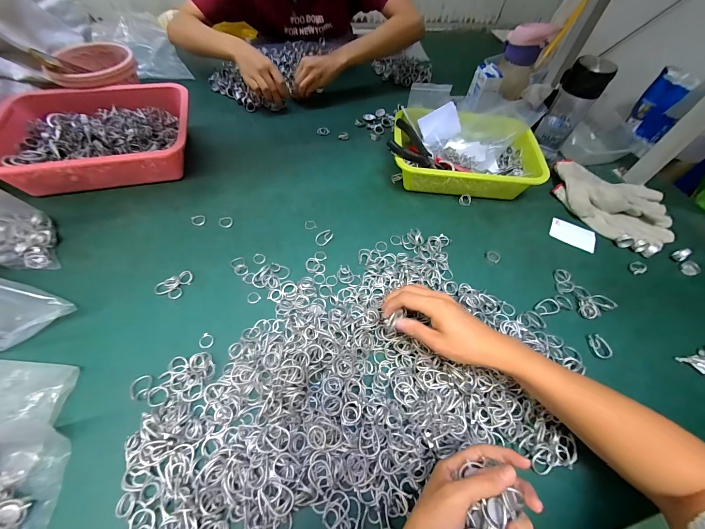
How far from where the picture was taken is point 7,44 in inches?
20.93

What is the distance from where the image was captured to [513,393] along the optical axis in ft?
1.165

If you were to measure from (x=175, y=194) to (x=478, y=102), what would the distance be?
654mm

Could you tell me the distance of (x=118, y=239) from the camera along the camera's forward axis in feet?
1.501

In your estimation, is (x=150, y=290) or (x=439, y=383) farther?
(x=150, y=290)

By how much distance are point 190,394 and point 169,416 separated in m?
0.029

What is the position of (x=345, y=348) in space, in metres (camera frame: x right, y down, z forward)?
(-0.009, 0.110, 0.386)

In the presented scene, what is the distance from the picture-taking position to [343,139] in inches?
25.65

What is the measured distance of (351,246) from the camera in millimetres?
488

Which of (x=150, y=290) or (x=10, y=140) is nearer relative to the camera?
(x=150, y=290)

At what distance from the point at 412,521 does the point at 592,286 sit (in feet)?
1.446

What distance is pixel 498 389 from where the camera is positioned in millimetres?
355

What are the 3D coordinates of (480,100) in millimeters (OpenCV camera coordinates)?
(284, -362, 655)

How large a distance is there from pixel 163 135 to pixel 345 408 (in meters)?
0.575

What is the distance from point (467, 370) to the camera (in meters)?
0.363

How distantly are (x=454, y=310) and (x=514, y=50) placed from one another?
0.633m

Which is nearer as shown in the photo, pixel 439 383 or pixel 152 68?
pixel 439 383

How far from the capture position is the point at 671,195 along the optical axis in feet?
1.982

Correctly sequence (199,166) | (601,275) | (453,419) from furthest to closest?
(199,166) > (601,275) > (453,419)

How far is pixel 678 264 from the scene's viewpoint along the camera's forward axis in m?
0.507

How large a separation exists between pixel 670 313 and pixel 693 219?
0.299 meters

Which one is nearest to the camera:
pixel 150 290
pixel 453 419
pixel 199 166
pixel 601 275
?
pixel 453 419

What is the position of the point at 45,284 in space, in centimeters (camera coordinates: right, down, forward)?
(-43.9, 2.9, 42.4)
